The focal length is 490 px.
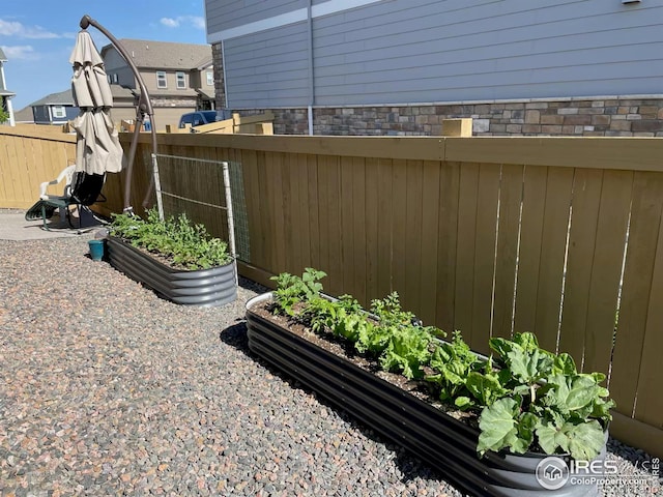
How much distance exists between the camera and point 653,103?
219 inches

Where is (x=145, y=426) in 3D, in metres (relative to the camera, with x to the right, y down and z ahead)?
(-1.06, 1.01, 2.81)

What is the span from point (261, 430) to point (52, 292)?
11.0 feet

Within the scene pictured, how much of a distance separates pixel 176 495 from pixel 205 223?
161 inches

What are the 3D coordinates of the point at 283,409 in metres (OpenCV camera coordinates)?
(-0.29, 0.97, 2.97)

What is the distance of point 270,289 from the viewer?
5.16m

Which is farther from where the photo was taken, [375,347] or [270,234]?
[270,234]

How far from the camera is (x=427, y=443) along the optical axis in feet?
7.79

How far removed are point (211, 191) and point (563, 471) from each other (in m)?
4.66

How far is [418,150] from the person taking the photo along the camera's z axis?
3.29 m

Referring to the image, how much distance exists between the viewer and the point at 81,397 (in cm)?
310

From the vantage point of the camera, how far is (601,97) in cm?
597

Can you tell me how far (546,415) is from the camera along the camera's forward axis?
2082 mm

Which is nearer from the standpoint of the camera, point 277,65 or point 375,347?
point 375,347

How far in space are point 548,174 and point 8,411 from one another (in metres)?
3.38

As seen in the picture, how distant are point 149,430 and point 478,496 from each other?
1.77 metres

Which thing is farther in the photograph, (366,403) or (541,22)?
(541,22)

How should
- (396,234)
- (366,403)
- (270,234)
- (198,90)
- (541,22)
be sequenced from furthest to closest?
(198,90), (541,22), (270,234), (396,234), (366,403)

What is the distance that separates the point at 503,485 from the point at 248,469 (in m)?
1.20

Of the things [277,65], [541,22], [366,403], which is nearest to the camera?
[366,403]

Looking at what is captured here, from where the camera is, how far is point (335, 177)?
4.09m

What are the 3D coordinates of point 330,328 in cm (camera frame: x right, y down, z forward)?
(0, 52, 320)

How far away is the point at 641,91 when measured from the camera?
562 cm
